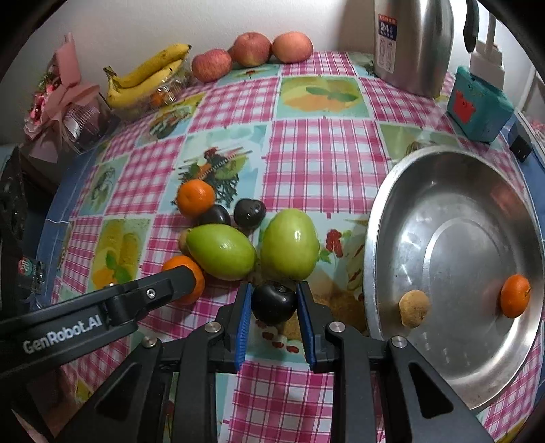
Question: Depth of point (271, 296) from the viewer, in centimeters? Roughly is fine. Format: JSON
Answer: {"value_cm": 10}

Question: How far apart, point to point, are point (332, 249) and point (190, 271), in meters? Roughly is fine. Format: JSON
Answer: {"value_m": 0.10}

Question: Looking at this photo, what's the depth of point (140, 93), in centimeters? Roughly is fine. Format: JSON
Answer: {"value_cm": 27}

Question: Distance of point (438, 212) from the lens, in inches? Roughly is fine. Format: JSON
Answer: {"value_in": 6}

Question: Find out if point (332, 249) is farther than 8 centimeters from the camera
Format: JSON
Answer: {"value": true}

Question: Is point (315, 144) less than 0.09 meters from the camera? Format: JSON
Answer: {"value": false}

